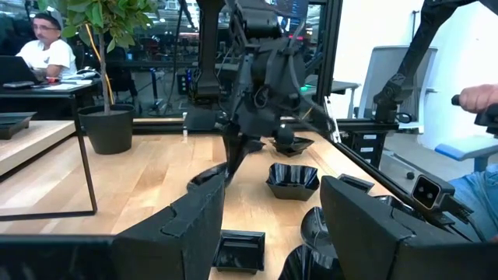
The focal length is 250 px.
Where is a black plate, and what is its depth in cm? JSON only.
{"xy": [291, 150], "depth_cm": 61.3}
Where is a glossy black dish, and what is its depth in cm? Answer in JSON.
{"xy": [292, 182], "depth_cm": 45.6}
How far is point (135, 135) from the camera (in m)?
0.732
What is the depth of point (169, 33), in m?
2.938
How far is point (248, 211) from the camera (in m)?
0.405
